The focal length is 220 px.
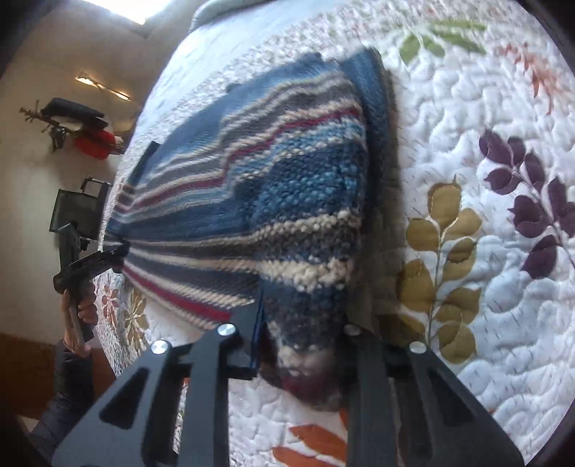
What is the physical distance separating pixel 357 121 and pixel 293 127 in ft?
0.113

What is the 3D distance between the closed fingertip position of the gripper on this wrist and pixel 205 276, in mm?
77

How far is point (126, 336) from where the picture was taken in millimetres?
322

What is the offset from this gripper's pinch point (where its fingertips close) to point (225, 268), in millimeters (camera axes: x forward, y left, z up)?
(22, 46, 13)

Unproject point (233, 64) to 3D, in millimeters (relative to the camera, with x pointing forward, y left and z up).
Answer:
(345, 116, 356)

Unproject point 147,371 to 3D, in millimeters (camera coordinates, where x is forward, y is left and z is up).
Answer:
(53, 49, -47)

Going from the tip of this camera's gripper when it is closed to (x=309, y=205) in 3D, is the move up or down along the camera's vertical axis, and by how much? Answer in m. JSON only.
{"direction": "up", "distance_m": 0.049}

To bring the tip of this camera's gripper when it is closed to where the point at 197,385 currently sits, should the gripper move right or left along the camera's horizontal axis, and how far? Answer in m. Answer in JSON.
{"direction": "left", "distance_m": 0.028}

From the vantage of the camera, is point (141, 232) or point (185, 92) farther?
point (185, 92)

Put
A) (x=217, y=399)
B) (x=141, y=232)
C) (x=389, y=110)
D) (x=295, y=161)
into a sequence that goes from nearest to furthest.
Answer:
(x=217, y=399)
(x=295, y=161)
(x=389, y=110)
(x=141, y=232)

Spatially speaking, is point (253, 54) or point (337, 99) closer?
point (337, 99)

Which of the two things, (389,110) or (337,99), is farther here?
(389,110)

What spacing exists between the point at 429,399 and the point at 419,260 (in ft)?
0.249

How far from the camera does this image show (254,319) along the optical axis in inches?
3.61

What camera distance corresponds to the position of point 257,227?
10.5 centimetres

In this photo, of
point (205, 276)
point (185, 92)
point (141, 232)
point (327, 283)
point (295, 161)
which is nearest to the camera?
point (327, 283)

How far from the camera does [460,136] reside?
3.76 inches

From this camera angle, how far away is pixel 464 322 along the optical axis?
7.9cm

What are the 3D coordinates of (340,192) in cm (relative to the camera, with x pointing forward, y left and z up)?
(8.7, -2.1, 1.8)

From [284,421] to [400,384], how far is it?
0.108m

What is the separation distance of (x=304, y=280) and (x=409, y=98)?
14.9 centimetres

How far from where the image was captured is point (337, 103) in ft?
0.342

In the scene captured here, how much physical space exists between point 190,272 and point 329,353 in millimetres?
144

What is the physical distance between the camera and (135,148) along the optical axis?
1.996 ft

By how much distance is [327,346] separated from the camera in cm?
7.9

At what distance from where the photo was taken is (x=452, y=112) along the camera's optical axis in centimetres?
9.9

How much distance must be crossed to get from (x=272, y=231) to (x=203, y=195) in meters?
0.108
